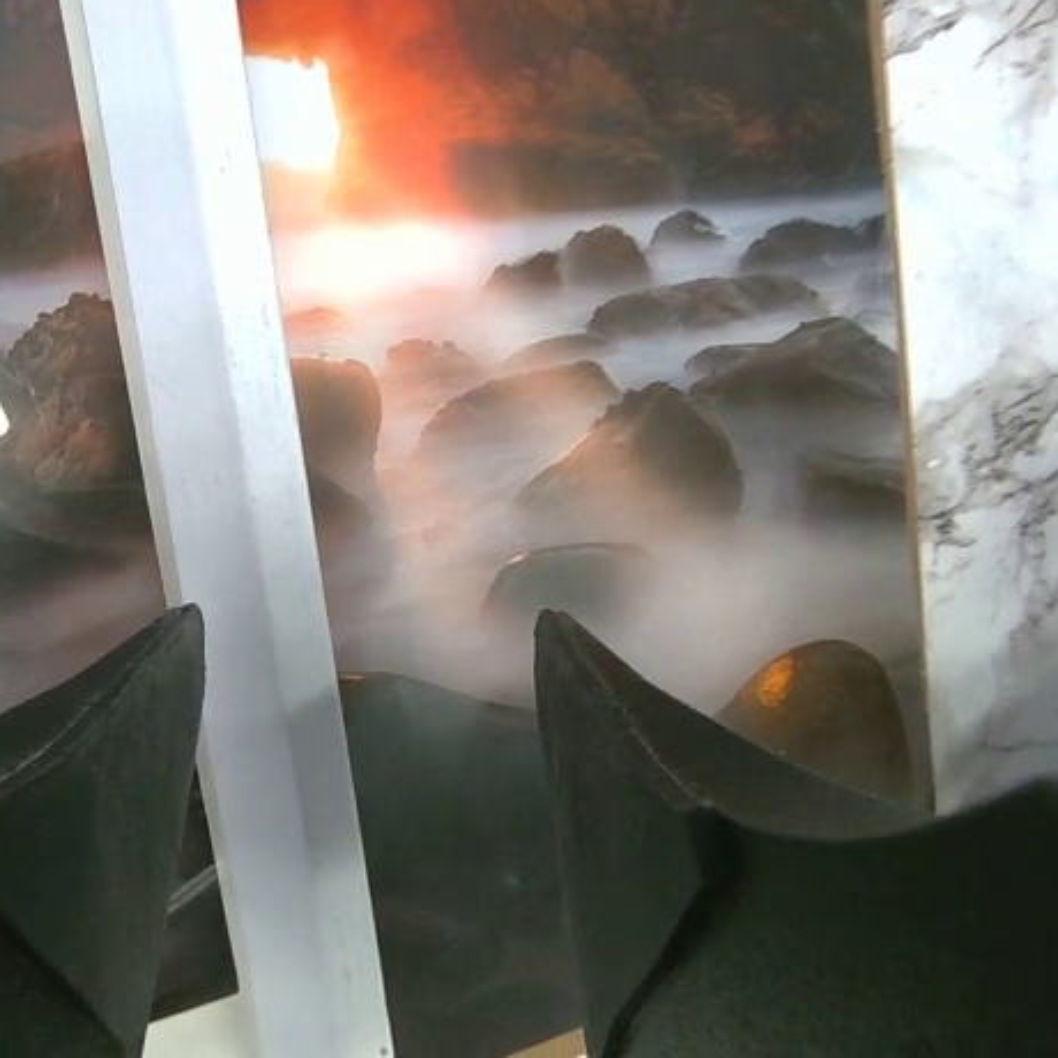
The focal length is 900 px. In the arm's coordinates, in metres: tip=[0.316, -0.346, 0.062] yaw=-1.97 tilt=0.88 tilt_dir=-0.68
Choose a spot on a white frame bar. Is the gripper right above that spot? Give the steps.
White frame bar: pixel (150, 17)
Going straight down, the gripper lands at: (315, 600)
Offset right in the image ≈ -0.032 m
Offset up in the image ≈ 0.111 m
Image right, in the arm's axes = (cos(yaw), sin(yaw)) = (cos(-1.97), sin(-1.97)) = (-0.389, -0.921)
Image up, in the arm's axes = (-sin(yaw), cos(yaw)) = (0.921, -0.389)
Move = offset right × image right + offset up × image up = -0.032 × (-0.389, -0.921) + 0.111 × (0.921, -0.389) = (0.115, -0.014) m
New position = tip + move = (0.316, -0.346) + (0.115, -0.014) = (0.431, -0.360) m
Distance to move = √(0.115² + (-0.014)²) = 0.116 m
Lined up (within 0.02 m)? 0.116 ≥ 0.02, so no
